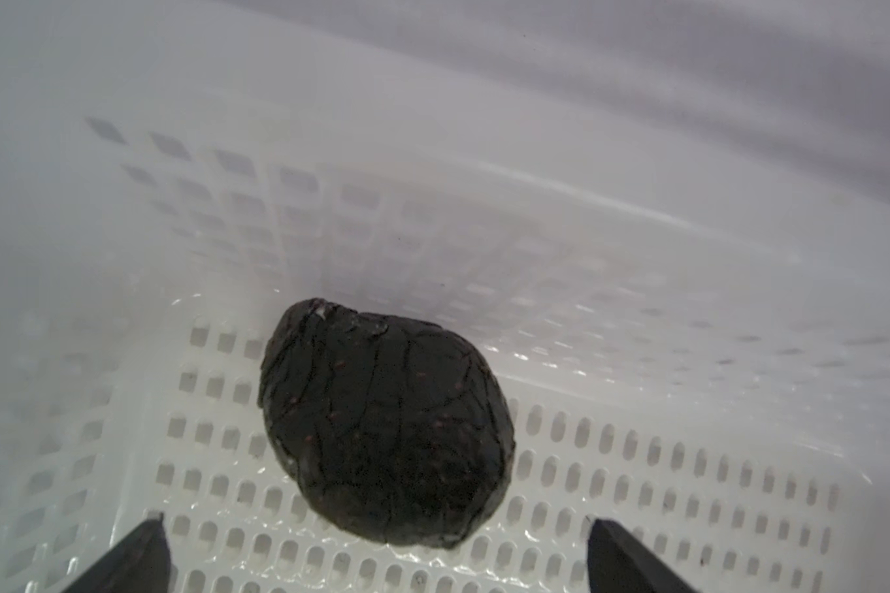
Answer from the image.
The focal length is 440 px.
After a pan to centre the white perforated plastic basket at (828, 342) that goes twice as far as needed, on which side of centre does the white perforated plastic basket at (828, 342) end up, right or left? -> left
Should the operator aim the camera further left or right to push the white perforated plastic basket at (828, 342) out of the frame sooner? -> left
